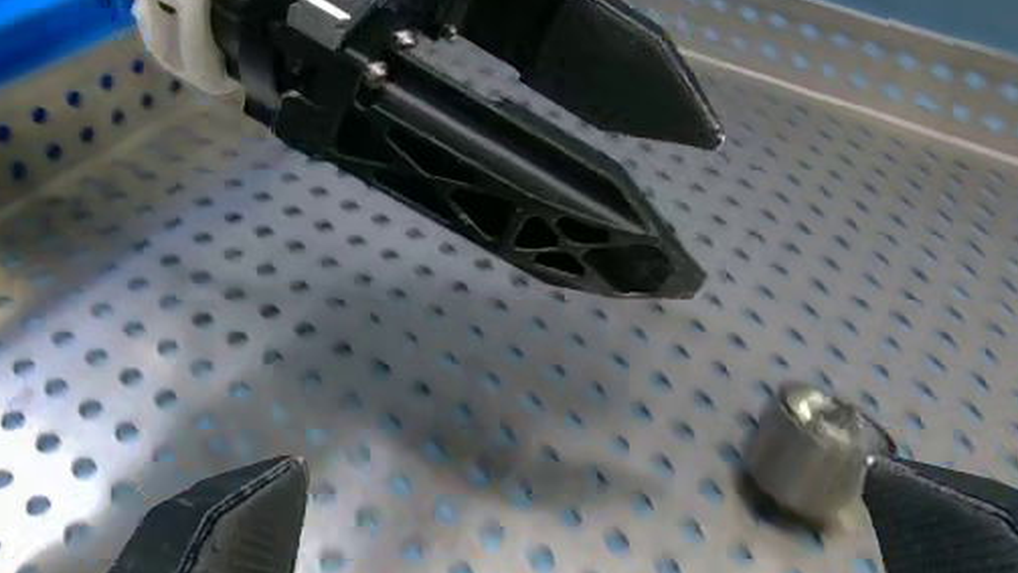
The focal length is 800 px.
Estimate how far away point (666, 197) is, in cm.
32.0
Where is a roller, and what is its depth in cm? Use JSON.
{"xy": [804, 450], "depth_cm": 21.3}
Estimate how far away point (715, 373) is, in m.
0.256
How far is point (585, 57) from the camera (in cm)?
19.7
